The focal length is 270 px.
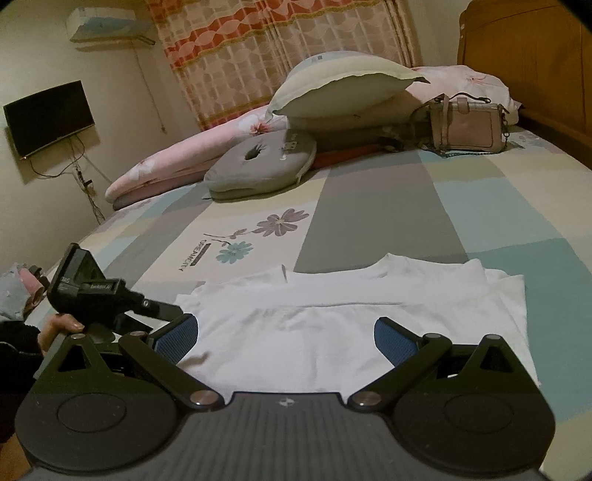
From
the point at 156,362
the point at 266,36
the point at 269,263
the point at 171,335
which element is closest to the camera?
the point at 156,362

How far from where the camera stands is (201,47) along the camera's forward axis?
2047 mm

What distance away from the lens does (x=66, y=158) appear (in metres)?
1.42

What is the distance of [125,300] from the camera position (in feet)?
0.76

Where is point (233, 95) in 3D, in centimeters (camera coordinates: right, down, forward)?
(-50.8, -151.0, 230.9)

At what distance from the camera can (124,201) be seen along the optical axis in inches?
50.39

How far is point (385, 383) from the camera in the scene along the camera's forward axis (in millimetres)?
62

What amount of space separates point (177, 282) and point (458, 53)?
1844mm

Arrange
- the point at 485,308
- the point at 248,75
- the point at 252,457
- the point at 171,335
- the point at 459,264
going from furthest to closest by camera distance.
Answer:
the point at 248,75 → the point at 459,264 → the point at 485,308 → the point at 171,335 → the point at 252,457

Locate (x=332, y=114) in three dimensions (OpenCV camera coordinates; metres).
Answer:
(0.136, -0.402, 0.723)

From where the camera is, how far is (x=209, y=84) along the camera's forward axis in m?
2.27

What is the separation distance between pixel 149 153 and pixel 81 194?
0.87 meters

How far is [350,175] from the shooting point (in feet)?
2.05

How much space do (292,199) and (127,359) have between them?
567mm

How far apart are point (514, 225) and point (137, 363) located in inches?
17.78

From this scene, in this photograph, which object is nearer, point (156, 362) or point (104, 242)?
point (156, 362)

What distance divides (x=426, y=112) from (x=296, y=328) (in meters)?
0.69

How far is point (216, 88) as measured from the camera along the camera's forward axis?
2292mm

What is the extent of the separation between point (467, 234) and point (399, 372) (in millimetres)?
349

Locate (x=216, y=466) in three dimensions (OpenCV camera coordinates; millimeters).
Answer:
(-12, 37, 36)

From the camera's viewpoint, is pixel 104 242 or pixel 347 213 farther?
pixel 104 242

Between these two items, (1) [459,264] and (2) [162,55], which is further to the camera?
(2) [162,55]

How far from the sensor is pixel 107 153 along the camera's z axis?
178.2cm
